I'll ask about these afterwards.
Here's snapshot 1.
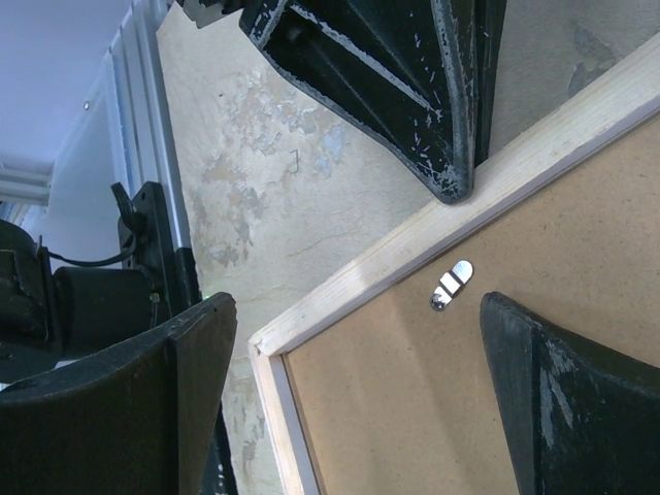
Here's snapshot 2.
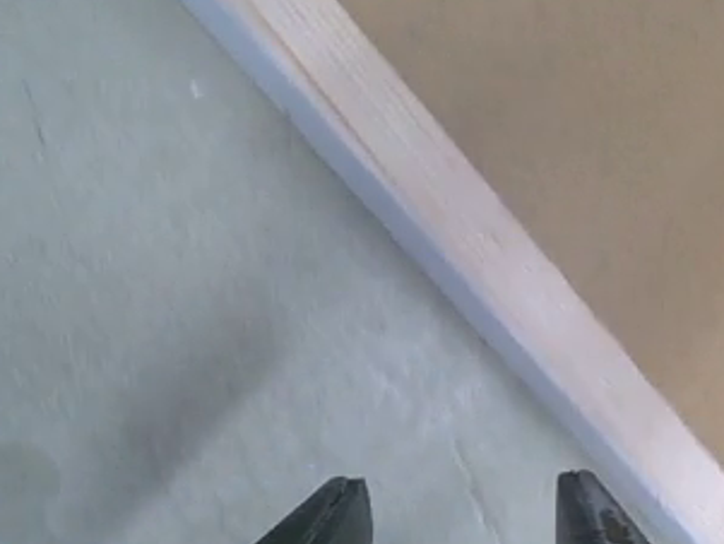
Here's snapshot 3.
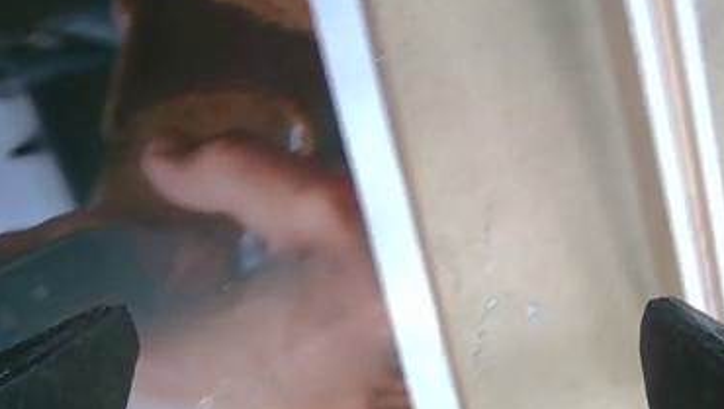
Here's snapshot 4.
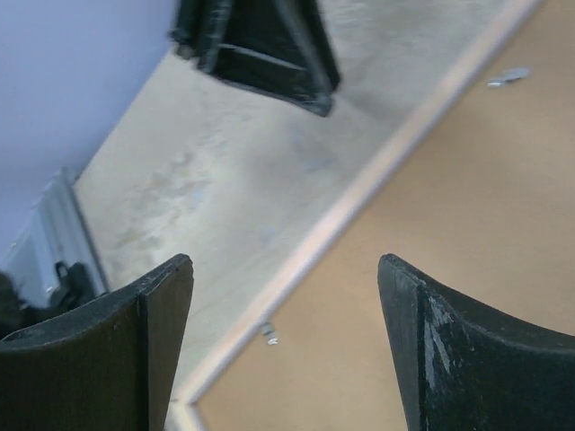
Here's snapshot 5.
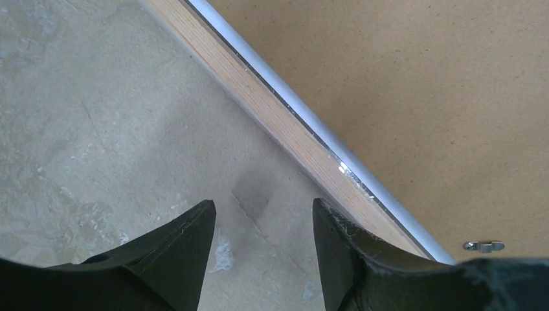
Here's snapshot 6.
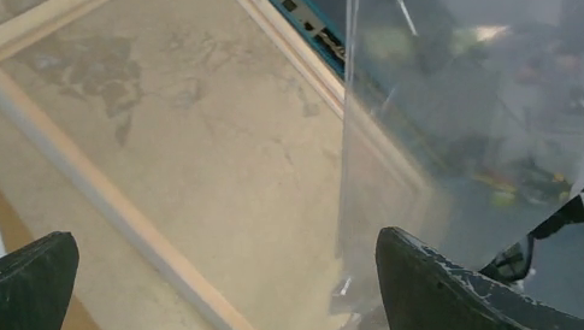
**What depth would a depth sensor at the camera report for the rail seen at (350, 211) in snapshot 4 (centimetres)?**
About 27.6 cm from the camera.

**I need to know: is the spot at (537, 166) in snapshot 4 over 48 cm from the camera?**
Nope

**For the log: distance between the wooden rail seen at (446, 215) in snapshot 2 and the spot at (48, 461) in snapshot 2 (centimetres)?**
Estimated: 7.9 cm.

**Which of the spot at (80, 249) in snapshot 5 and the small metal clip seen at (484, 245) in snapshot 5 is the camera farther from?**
The small metal clip seen at (484, 245) in snapshot 5.

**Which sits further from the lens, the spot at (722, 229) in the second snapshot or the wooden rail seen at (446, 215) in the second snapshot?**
Looks like the spot at (722, 229) in the second snapshot.

